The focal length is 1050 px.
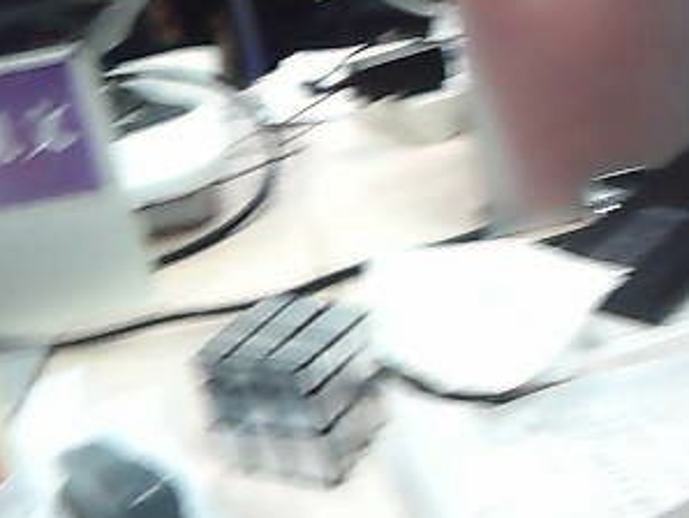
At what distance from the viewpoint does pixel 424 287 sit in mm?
511

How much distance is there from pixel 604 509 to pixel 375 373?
4.45 inches

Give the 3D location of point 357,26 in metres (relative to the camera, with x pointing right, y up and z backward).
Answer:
(0.044, 0.804, -3.623)

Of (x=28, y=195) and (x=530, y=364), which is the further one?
(x=28, y=195)

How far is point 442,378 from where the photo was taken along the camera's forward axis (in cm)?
47.4

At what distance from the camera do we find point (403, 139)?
870 mm

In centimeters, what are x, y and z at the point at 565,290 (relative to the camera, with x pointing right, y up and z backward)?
(9.8, -1.4, -47.5)

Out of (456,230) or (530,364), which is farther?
(456,230)

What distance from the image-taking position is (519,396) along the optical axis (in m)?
0.47

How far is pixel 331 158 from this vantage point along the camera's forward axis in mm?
858

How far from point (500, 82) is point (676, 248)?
0.15 m

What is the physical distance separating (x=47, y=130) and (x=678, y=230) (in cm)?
34.3

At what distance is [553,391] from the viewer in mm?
473

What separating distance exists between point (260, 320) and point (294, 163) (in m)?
0.42

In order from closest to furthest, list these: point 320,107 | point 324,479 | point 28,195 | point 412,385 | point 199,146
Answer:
1. point 324,479
2. point 412,385
3. point 28,195
4. point 199,146
5. point 320,107

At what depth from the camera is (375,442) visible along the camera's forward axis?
461 mm

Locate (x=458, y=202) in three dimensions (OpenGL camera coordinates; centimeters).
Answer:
(7.7, 3.9, -71.8)

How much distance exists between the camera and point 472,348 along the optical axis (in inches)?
18.66

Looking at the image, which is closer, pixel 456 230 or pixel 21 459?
pixel 21 459

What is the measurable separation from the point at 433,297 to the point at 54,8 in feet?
1.51

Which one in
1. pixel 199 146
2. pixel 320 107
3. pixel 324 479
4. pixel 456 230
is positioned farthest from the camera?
pixel 320 107

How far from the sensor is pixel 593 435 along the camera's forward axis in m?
0.44

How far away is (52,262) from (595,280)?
1.052 ft
